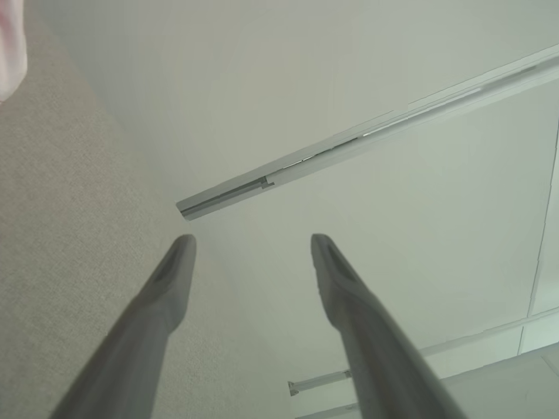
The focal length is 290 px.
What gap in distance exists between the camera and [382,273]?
981mm

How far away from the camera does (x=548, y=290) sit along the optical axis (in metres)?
1.171

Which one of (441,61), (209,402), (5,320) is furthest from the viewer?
(441,61)

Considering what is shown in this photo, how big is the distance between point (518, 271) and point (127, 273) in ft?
4.329

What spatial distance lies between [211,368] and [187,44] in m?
0.576

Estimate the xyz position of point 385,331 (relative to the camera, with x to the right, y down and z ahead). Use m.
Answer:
(0.025, 0.028, 0.067)

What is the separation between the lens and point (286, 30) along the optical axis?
1.909ft

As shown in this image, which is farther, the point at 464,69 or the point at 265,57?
the point at 464,69

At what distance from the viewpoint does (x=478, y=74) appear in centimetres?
68.8

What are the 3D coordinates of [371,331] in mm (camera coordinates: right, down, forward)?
(22, 29, 68)

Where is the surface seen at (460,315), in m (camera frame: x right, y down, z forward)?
(0.722, 0.423, 1.158)

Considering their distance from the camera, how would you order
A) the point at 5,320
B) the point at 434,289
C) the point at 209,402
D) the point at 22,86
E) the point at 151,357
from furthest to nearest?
the point at 434,289
the point at 209,402
the point at 22,86
the point at 5,320
the point at 151,357

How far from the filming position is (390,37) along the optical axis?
0.619 m

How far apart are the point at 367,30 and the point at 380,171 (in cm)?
33.4

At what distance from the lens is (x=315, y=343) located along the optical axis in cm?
113.7

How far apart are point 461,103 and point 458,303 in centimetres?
77.9

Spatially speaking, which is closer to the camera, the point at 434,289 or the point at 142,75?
the point at 142,75

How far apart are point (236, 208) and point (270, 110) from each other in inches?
10.51

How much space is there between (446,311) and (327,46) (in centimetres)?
106.1

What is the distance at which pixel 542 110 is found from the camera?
2.491 ft

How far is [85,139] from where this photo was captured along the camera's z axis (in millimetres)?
268

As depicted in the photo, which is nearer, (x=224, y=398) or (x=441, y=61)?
(x=224, y=398)

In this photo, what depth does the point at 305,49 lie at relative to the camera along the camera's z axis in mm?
606
